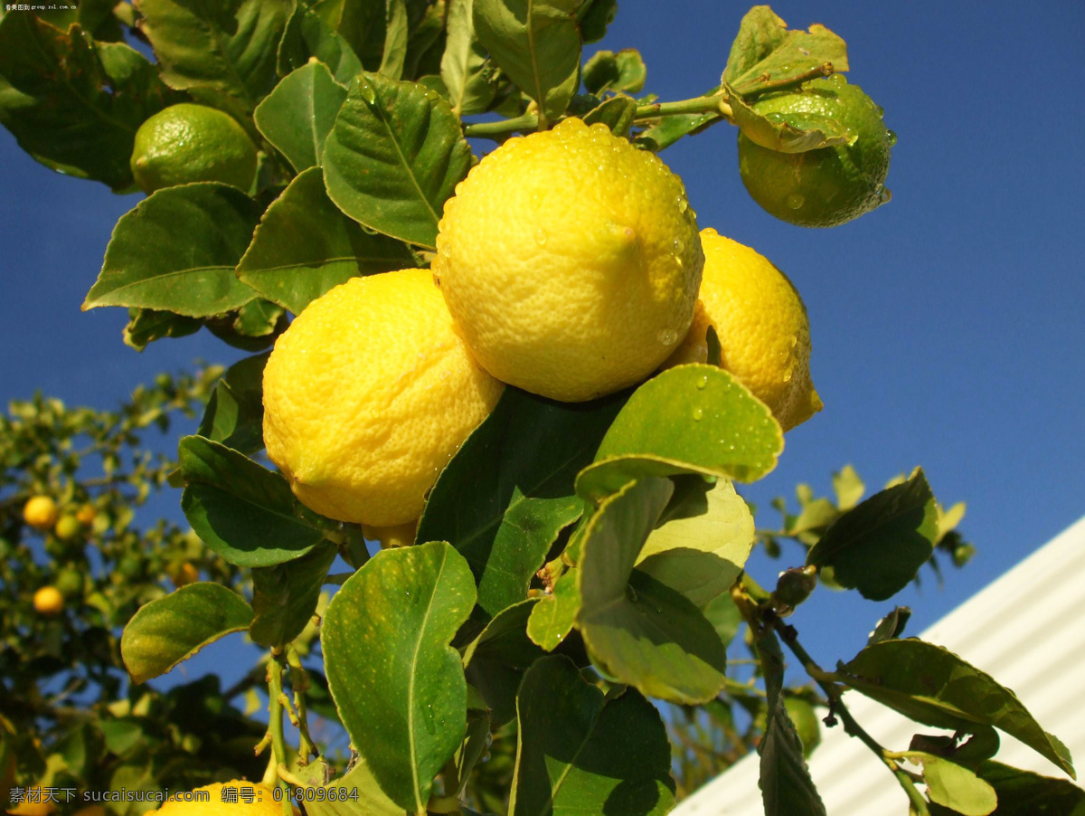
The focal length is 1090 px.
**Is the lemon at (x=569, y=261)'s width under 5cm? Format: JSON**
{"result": false}

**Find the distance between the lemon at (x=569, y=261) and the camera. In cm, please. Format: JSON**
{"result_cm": 25.8}

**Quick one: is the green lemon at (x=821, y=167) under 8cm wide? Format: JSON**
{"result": true}

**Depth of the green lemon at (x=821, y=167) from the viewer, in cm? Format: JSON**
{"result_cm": 31.9}

